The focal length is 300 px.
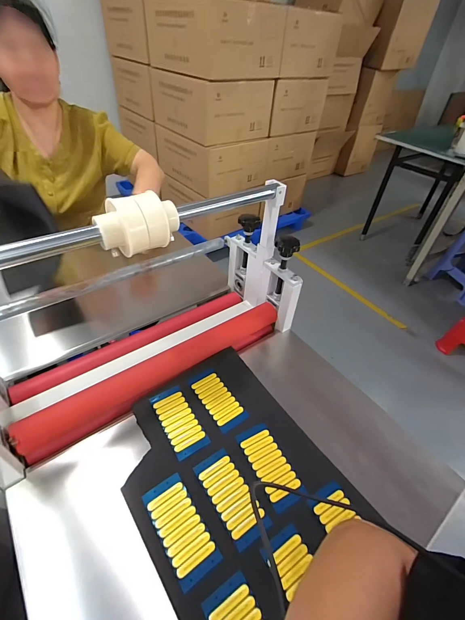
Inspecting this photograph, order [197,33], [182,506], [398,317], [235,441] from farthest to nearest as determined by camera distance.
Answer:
1. [398,317]
2. [197,33]
3. [235,441]
4. [182,506]

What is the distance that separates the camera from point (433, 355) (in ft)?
5.15

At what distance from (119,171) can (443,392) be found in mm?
1780

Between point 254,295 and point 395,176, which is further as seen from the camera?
point 395,176

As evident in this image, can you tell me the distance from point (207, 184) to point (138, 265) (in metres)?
1.46

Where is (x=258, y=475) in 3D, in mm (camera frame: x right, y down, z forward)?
(39, 249, 448)

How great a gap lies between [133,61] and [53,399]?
221.7cm

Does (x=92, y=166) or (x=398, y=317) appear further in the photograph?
(x=398, y=317)

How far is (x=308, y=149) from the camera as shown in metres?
2.21

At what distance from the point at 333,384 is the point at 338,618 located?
420mm

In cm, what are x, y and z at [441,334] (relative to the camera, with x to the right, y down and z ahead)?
(111.7, 13.1, 158.6)

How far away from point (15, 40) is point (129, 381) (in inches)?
32.98

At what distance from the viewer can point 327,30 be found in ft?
5.59

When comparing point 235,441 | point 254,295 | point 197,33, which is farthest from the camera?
point 197,33

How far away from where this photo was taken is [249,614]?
0.34 metres

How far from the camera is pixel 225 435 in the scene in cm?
48.7

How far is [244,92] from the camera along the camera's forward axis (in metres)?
1.64

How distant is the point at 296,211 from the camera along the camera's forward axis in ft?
8.18

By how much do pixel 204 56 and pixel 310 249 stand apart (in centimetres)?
159.1

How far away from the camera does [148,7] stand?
1586mm

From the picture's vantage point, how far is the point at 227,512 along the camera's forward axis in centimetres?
41.1

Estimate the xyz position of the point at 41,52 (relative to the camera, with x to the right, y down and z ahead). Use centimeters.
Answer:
(-47.6, -64.0, 73.9)
